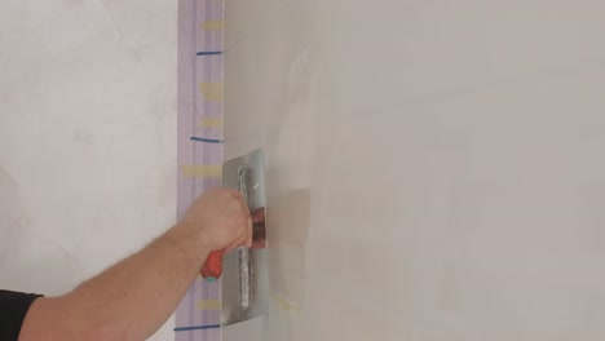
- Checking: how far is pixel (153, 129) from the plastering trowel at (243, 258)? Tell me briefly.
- approx 0.35 m
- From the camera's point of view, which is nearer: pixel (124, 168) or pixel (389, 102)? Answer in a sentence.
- Pixel (389, 102) is closer to the camera.
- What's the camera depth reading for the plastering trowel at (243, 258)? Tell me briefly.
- Roughly 1.41 m from the viewpoint.
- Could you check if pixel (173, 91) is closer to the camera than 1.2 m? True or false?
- false
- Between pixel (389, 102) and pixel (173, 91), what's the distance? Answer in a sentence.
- That's roughly 0.71 m.
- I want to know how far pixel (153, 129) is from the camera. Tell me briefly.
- 1.61 m.
